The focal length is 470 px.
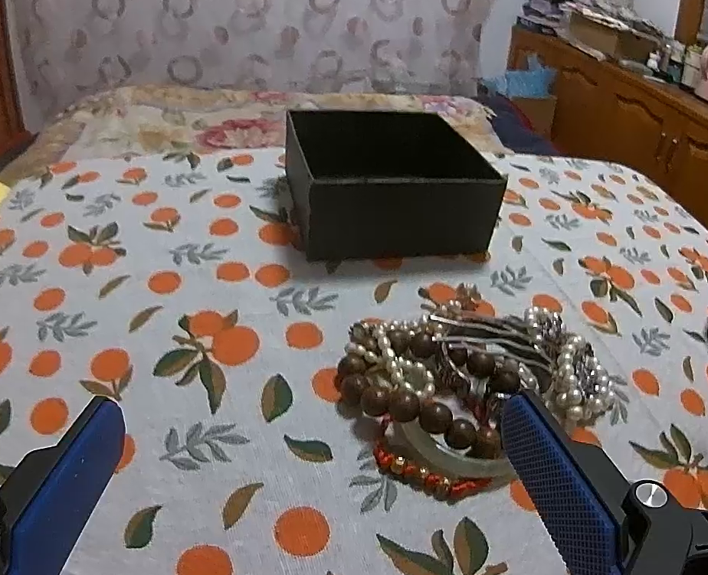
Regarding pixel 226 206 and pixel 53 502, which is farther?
pixel 226 206

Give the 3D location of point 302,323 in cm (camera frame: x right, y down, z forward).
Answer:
(-2.8, 2.0, 25.4)

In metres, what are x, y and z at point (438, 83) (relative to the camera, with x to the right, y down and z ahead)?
(0.437, -1.005, 2.169)

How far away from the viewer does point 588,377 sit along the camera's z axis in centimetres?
21.4

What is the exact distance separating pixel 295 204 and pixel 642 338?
0.262m

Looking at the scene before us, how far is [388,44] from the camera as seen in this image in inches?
79.07

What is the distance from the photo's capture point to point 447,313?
0.270m

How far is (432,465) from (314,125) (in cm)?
27.4

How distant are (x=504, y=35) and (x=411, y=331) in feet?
7.813

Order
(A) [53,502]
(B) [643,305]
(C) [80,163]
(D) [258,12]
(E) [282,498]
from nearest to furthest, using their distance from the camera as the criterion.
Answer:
(A) [53,502], (E) [282,498], (B) [643,305], (C) [80,163], (D) [258,12]

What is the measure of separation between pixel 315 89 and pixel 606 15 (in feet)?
4.492

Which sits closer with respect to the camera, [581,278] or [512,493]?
[512,493]

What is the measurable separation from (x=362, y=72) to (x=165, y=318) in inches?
83.52

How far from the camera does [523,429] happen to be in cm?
10.2

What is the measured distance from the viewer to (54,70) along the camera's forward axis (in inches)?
66.57

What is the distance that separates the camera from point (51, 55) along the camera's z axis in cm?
164.1

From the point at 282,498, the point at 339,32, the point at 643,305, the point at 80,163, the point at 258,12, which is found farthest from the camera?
the point at 339,32

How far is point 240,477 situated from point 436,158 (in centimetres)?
29.7

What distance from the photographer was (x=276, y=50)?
193.5cm

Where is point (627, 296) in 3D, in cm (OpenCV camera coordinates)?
(20.0, 0.9, 30.2)

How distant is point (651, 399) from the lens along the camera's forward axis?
0.230m

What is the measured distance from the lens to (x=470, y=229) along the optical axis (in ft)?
0.999

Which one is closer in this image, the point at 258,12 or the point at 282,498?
the point at 282,498
